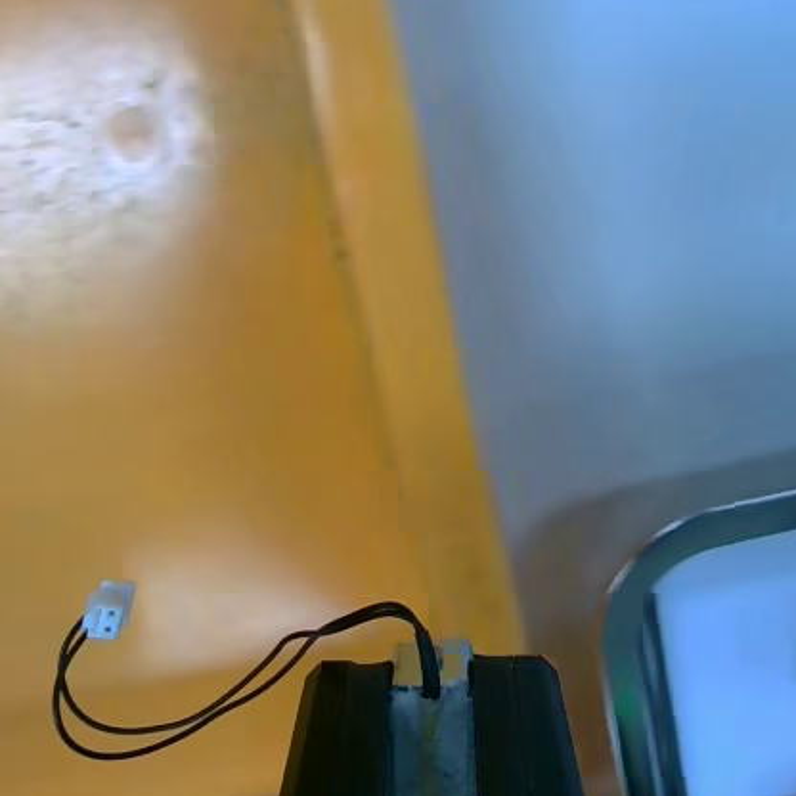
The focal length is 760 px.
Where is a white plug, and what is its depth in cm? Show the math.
Pixel: (106, 611)
Edges: (85, 611), (129, 611)
Apparent size = 129 − 85 = 44 px
Real size ≈ 1.3 cm
Depth = focal length × real size ÷ apparent size = 760 × 1.3 ÷ 44 = 22.5 cm
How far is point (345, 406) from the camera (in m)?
0.214
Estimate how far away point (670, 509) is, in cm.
23.3
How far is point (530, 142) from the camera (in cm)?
20.1
